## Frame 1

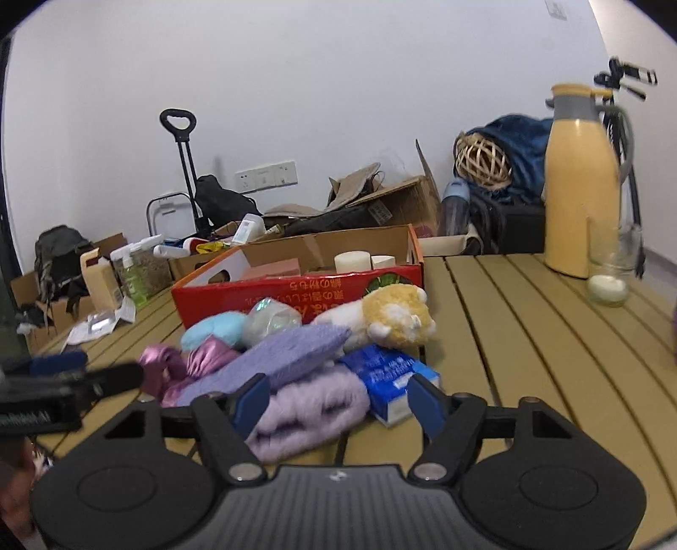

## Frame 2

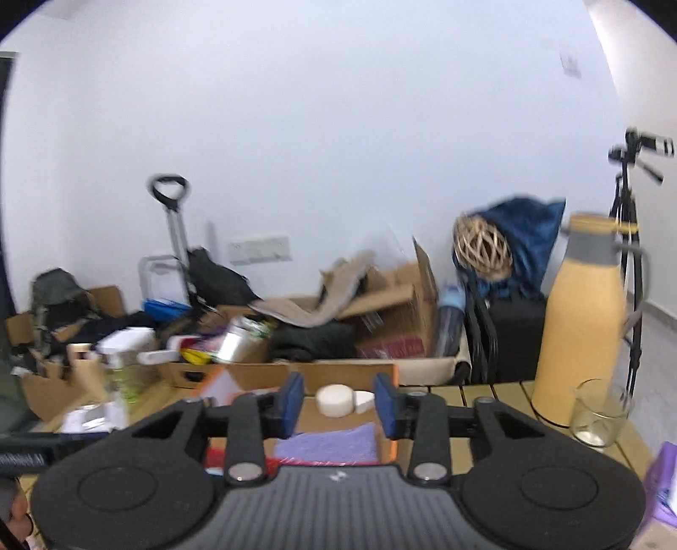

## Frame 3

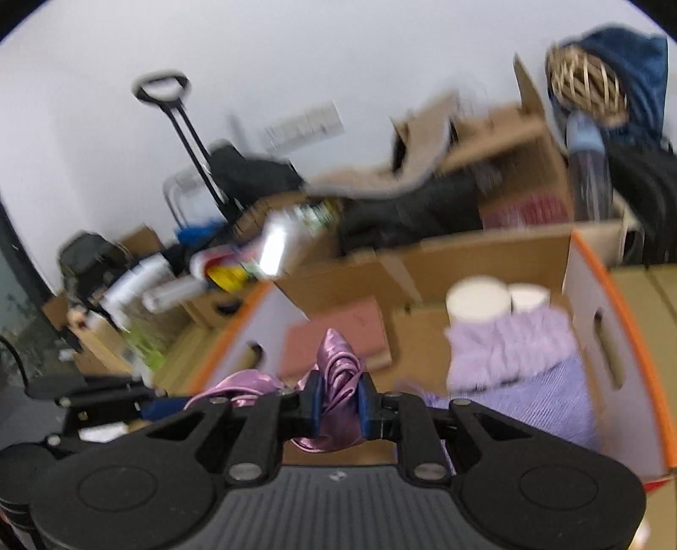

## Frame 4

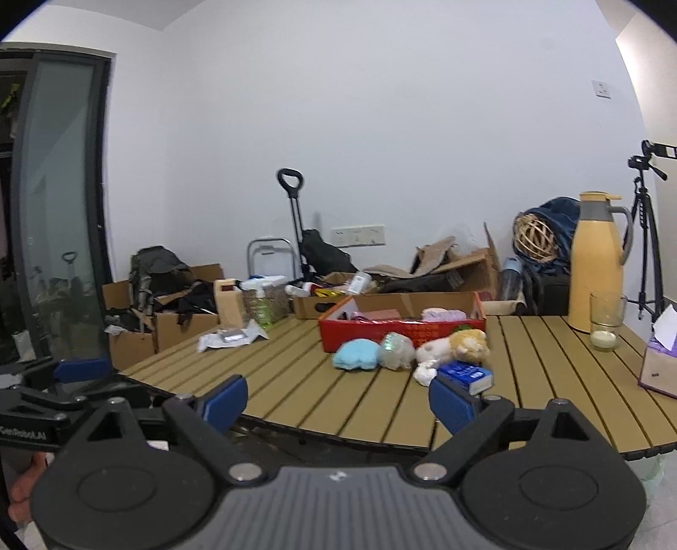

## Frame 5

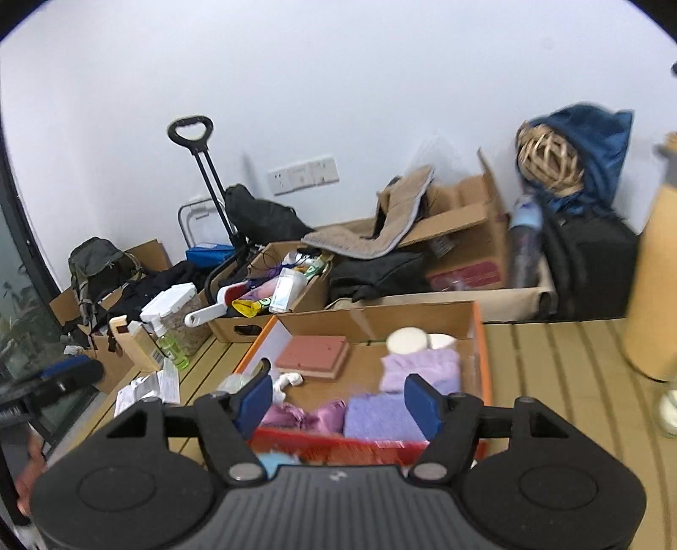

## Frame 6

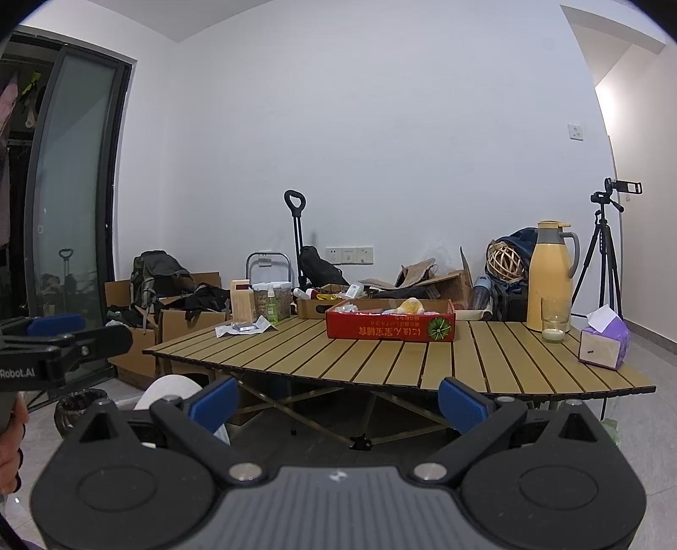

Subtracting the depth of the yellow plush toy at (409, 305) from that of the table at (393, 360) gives -0.14 meters.
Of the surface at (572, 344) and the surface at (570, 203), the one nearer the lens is the surface at (572, 344).
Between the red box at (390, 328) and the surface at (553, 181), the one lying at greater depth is the surface at (553, 181).
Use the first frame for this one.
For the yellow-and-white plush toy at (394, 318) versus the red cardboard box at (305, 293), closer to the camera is the yellow-and-white plush toy.
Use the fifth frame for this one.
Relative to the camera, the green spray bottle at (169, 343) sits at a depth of 0.57 meters.
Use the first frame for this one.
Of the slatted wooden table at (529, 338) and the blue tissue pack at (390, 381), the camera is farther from the slatted wooden table.
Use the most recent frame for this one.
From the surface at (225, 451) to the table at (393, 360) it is 0.59 meters.
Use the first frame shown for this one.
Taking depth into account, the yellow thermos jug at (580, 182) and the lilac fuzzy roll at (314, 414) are 0.46 meters apart.
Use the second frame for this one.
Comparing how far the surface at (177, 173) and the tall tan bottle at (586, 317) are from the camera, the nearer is the tall tan bottle at (586, 317).
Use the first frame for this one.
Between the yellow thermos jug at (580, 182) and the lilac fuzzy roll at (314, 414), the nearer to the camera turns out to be the lilac fuzzy roll.
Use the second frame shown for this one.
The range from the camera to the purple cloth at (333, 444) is 0.39 meters.
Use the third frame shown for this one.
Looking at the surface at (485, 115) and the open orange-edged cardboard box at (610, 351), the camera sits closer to the open orange-edged cardboard box at (610, 351).
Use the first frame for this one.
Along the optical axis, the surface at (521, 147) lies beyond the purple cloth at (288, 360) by 0.52 meters.
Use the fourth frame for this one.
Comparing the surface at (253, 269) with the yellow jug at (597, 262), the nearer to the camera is the yellow jug at (597, 262).
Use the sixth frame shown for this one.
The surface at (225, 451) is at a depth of 0.06 meters.
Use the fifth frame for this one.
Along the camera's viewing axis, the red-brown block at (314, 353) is 0.47 meters out.
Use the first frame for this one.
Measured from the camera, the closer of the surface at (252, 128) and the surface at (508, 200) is the surface at (508, 200).
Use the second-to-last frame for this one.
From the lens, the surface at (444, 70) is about 0.67 meters away.
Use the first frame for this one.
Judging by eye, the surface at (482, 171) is 0.82 meters from the camera.
